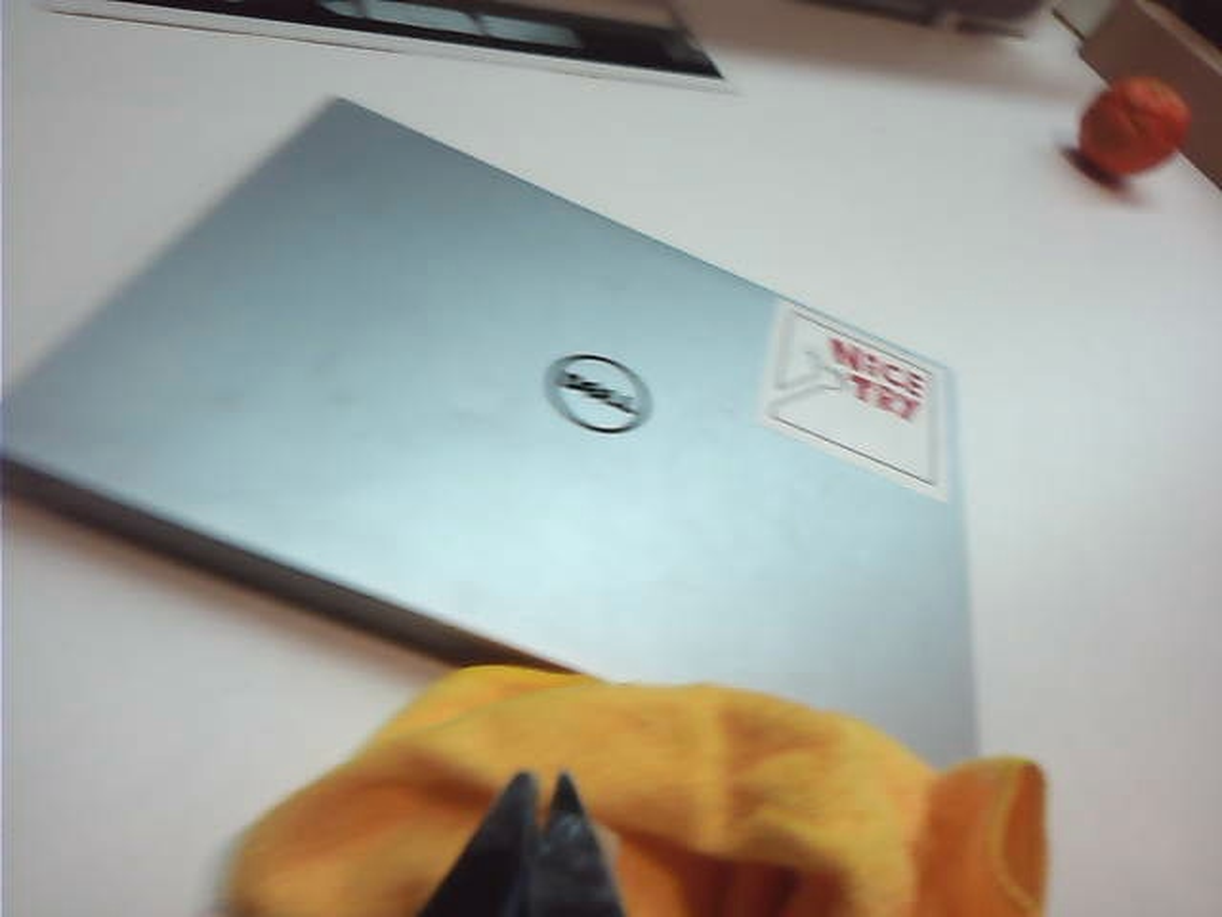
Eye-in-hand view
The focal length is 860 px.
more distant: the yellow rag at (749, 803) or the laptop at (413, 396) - the laptop
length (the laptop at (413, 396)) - 317 millimeters
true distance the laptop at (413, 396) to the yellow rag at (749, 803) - 176 millimeters
